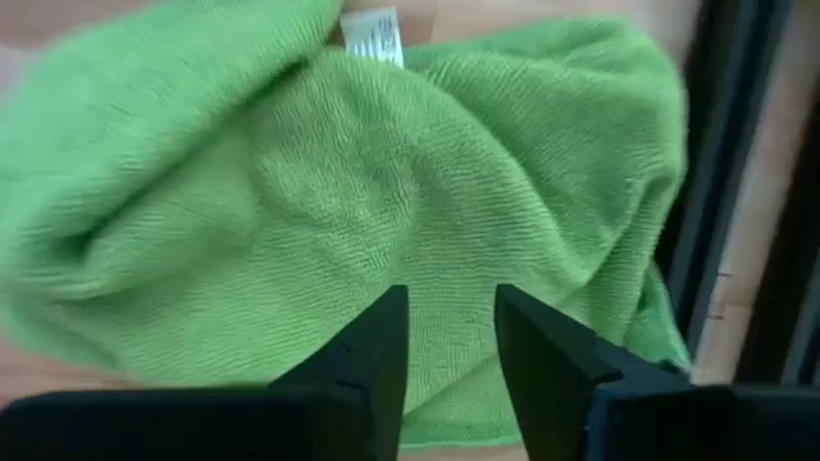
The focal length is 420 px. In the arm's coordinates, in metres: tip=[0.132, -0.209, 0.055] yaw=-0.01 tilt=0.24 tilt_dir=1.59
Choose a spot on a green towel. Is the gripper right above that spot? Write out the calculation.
Green towel: at (251, 174)
Going straight down, the gripper lands at: (444, 263)
Offset right in the image: about -0.067 m
Offset up in the image: about 0.034 m
Image right, in the arm's axes = (cos(yaw), sin(yaw)) = (cos(-0.01), sin(-0.01)) = (1.000, -0.010)
Image up, in the arm's axes = (-sin(yaw), cos(yaw)) = (0.010, 1.000)
Move = offset right * image right + offset up * image up = -0.067 * (1.000, -0.010) + 0.034 * (0.010, 1.000) = (-0.067, 0.035) m
New position = tip + move = (0.132, -0.209) + (-0.067, 0.035) = (0.065, -0.174) m
Distance to move = sqrt((-0.067)^2 + 0.035^2) = 0.076 m
Lined up (within 0.02 m)? 0.076 >= 0.02, so no
